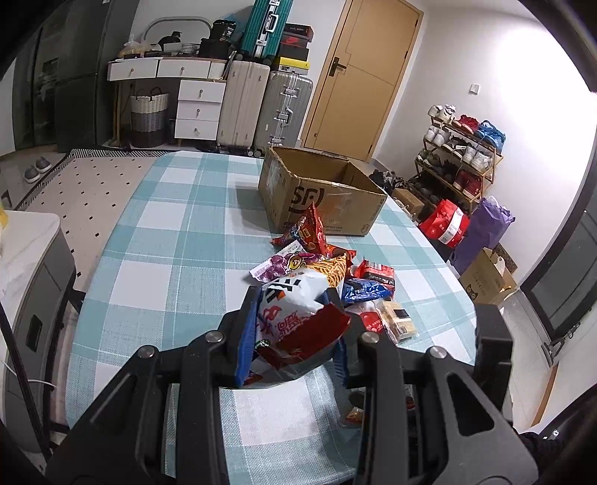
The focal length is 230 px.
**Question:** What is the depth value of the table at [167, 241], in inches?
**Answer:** 14.2 inches

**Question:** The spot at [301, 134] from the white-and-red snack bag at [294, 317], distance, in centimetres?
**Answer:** 273.9 centimetres

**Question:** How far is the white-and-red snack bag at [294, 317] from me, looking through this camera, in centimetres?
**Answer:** 9.3 centimetres

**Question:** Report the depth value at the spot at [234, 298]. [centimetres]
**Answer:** 31.8 centimetres

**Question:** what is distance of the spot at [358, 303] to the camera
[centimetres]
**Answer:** 31.2 centimetres

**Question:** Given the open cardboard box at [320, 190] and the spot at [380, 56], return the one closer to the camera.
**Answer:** the open cardboard box at [320, 190]

